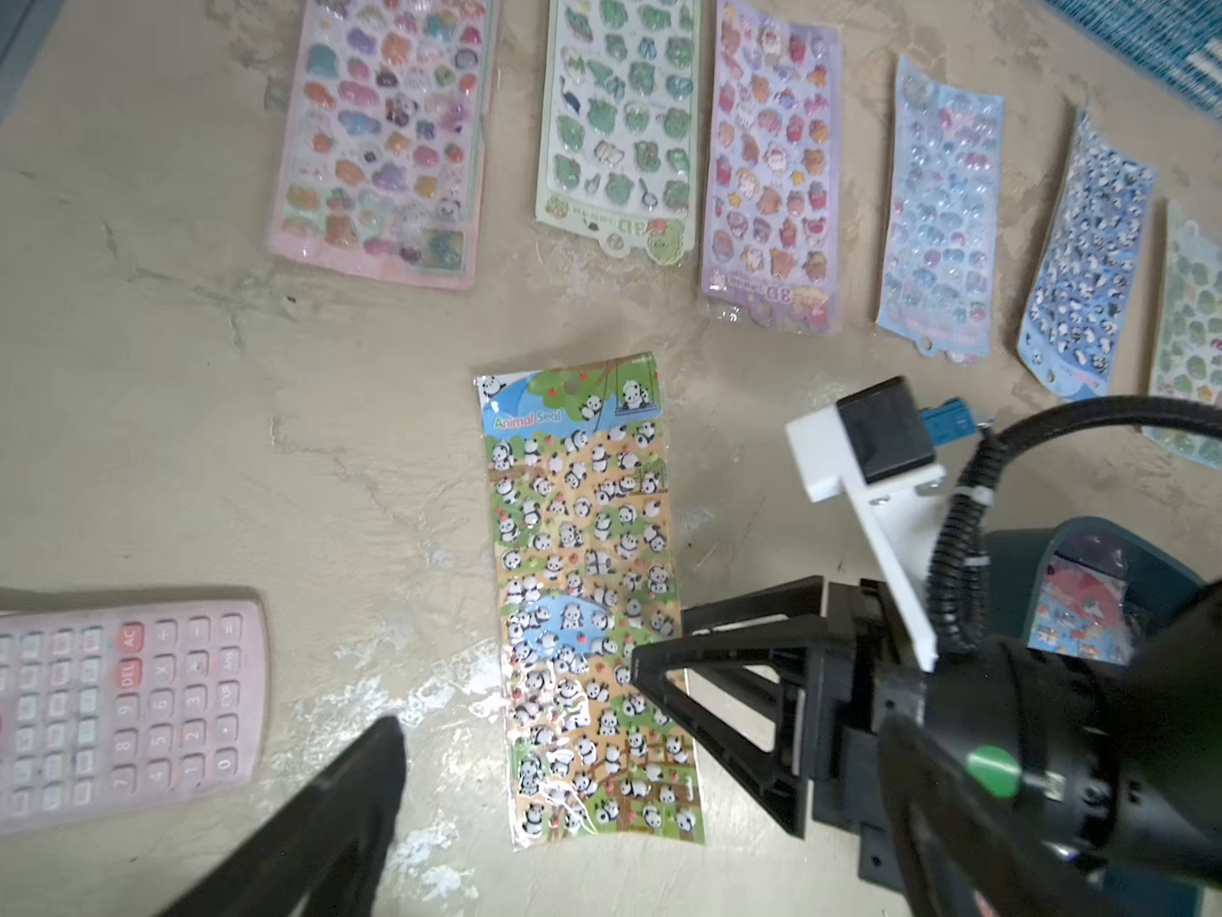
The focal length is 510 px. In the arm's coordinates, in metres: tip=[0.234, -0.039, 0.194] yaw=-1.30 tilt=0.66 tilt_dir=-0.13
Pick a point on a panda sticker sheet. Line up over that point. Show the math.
Panda sticker sheet: pixel (590, 604)
Spot straight below the gripper: (541, 596)
Error right in the image ≈ 0.027 m
Error up in the image ≈ -0.005 m
Image right, in the arm's axes = (cos(yaw), sin(yaw)) = (cos(-1.30), sin(-1.30)) = (0.267, -0.964)
Image up, in the arm's axes = (-sin(yaw), cos(yaw)) = (0.964, 0.267)
Move = error right × image right + error up × image up = 0.027 × (0.267, -0.964) + (-0.005) × (0.964, 0.267) = (0.002, -0.027) m
Goal = tip + move = (0.234, -0.039) + (0.002, -0.027) = (0.236, -0.066) m
Length of the move = √(0.002² + (-0.027)²) = 0.027 m
Lined up before the move (within 0.02 m)? 0.027 ≥ 0.02, so no
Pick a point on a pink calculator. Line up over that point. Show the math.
Pink calculator: pixel (95, 714)
Spot straight below the gripper: (541, 596)
Error right in the image ≈ -0.176 m
Error up in the image ≈ -0.036 m
Image right, in the arm's axes = (cos(yaw), sin(yaw)) = (cos(-1.30), sin(-1.30)) = (0.267, -0.964)
Image up, in the arm's axes = (-sin(yaw), cos(yaw)) = (0.964, 0.267)
Move = error right × image right + error up × image up = -0.176 × (0.267, -0.964) + (-0.036) × (0.964, 0.267) = (-0.082, 0.160) m
Goal = tip + move = (0.234, -0.039) + (-0.082, 0.160) = (0.152, 0.121) m
Length of the move = √((-0.082)² + 0.160²) = 0.180 m
Lined up before the move (within 0.02 m)? 0.180 ≥ 0.02, so no
